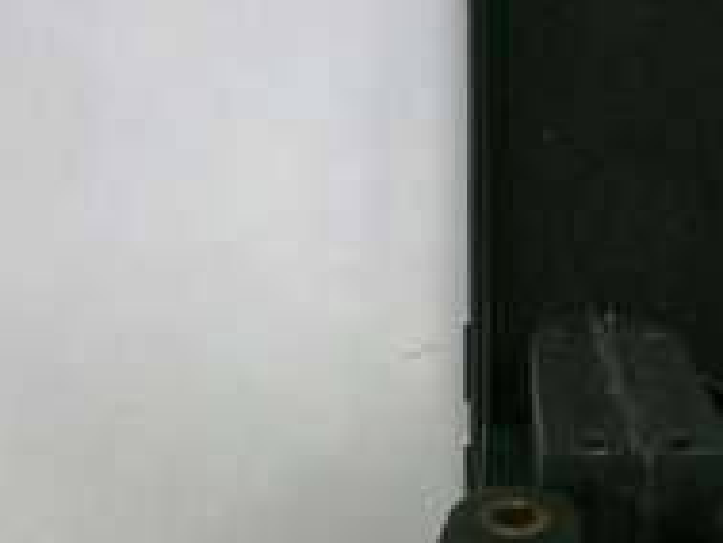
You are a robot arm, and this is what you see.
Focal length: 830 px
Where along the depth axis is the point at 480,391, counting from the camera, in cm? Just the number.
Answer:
11.0
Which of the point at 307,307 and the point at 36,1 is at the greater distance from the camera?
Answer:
point at 36,1
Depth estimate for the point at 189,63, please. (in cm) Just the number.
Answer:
15.0
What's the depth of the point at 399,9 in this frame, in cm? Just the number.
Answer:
14.7
